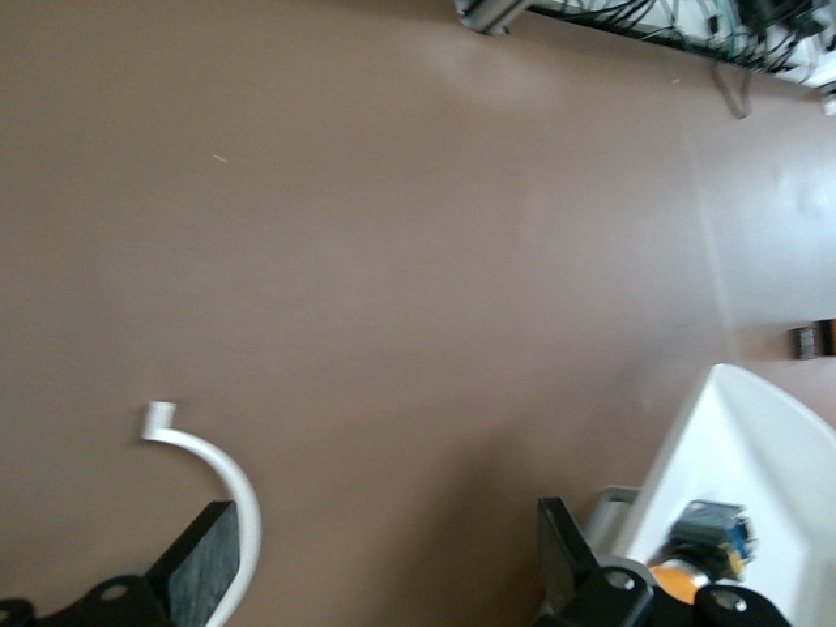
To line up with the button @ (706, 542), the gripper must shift right.
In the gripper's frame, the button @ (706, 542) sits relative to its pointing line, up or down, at 14 cm down.
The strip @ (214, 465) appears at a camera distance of 36 cm.
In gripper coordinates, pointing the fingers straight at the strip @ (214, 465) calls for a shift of 14 cm left and 6 cm down.
